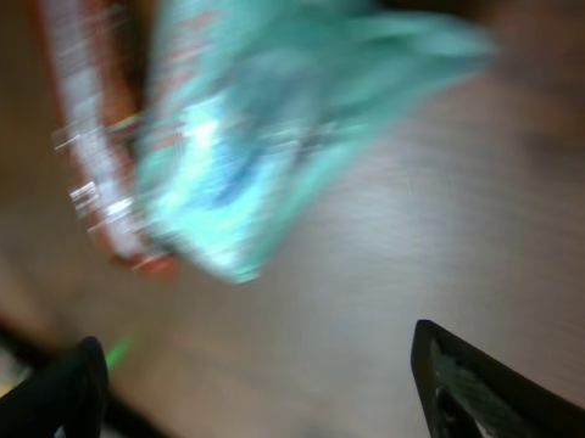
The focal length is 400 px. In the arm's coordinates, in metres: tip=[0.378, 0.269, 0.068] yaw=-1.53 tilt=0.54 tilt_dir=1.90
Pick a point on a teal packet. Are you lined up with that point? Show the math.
Teal packet: at (288, 78)
Where the gripper would land: (350, 212)
Error right in the image ≈ -0.012 m
Error up in the image ≈ 0.057 m
Image right, in the arm's axes = (cos(yaw), sin(yaw)) = (cos(-1.53), sin(-1.53)) = (0.041, -0.999)
Image up, in the arm's axes = (-sin(yaw), cos(yaw)) = (0.999, 0.041)
Move = error right × image right + error up × image up = -0.012 × (0.041, -0.999) + 0.057 × (0.999, 0.041) = (0.056, 0.014) m
Goal = tip + move = (0.378, 0.269) + (0.056, 0.014) = (0.434, 0.283) m
Distance to move = √(0.056² + 0.014²) = 0.058 m
Lined up (within 0.02 m)? 0.058 ≥ 0.02, so no
